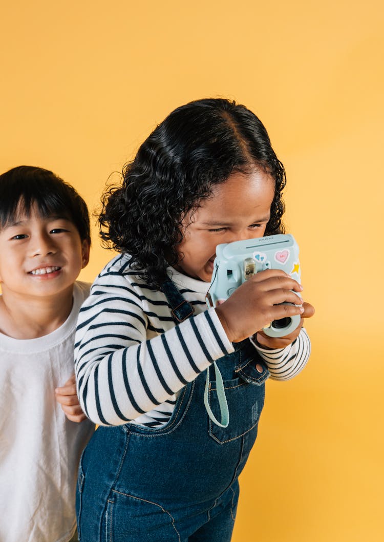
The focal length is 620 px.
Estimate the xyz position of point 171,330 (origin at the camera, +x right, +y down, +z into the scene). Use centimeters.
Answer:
(-2, 7, 71)

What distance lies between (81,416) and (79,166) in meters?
1.05

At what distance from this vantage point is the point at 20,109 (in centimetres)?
183

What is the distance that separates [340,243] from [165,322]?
107cm

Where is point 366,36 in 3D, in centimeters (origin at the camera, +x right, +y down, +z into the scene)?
(47, -63, 168)

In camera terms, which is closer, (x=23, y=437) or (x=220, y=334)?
(x=220, y=334)

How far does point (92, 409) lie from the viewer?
71 cm

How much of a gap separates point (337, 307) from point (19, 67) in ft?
3.79

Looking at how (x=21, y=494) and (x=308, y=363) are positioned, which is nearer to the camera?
(x=21, y=494)

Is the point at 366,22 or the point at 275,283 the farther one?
the point at 366,22

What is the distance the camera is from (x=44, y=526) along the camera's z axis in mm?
1039

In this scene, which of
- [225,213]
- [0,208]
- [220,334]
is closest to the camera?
[220,334]

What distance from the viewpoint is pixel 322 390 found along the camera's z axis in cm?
176

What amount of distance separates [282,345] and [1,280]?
0.48m

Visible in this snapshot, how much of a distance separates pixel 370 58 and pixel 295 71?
20 centimetres

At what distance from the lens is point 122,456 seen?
2.82ft

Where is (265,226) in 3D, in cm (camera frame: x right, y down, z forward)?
(11, -6, 90)

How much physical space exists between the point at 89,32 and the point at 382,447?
1415 millimetres

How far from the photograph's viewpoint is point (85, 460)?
0.94 metres

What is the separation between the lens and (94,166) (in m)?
1.87

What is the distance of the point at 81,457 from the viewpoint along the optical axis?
963 millimetres

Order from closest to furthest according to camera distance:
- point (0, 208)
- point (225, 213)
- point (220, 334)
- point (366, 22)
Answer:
point (220, 334) < point (225, 213) < point (0, 208) < point (366, 22)

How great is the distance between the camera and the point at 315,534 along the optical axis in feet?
4.87
